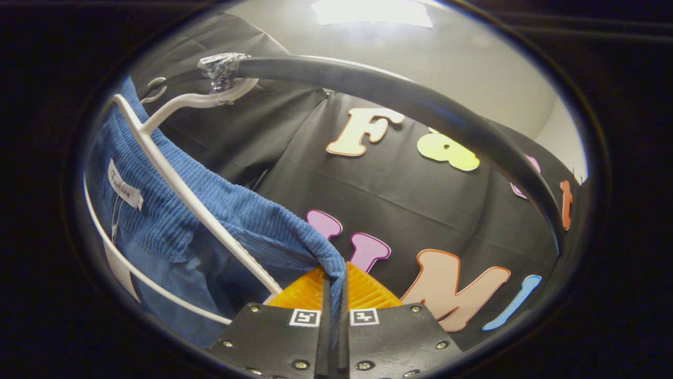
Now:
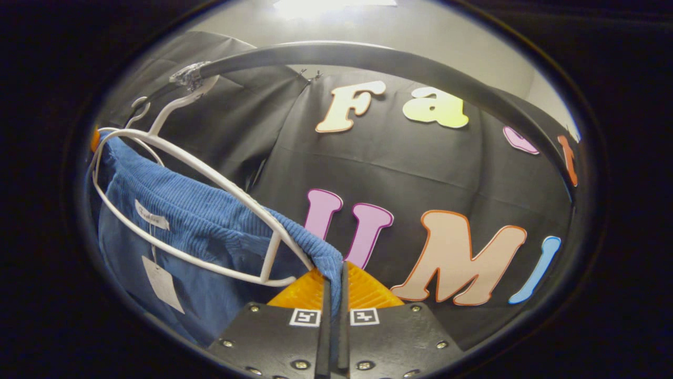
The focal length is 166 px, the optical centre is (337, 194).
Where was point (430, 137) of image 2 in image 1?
[439, 176]
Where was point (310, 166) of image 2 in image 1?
[315, 186]
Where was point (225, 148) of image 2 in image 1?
[232, 149]
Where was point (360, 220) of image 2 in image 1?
[357, 249]
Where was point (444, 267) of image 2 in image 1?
[429, 299]
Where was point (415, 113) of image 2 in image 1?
[429, 149]
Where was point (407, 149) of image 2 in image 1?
[415, 185]
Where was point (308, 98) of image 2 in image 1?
[324, 113]
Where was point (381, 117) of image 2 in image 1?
[395, 148]
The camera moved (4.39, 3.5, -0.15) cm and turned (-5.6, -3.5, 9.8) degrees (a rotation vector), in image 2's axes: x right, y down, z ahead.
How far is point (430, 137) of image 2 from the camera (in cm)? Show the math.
In image 1: (439, 176)
Lens distortion: too large to triangulate
Depth by eye: about 41.4 cm
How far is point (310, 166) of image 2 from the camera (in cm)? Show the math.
In image 1: (315, 186)
Lens distortion: small
Without the rotation = (315, 186) rotated by (5.6, 3.5, -9.8) degrees = (323, 173)
Parallax in x = 323 - 310 = 13 px
Pixels from centre = 323 - 337 = -14 px
Depth = (focal length * move right - pixels from centre * move ahead) / parallax = (166 * 4.39 - (-14) * (-0.15)) / 13 = (728.74 - 2.1) / 13 = 726.64 / 13 = 55.9 cm
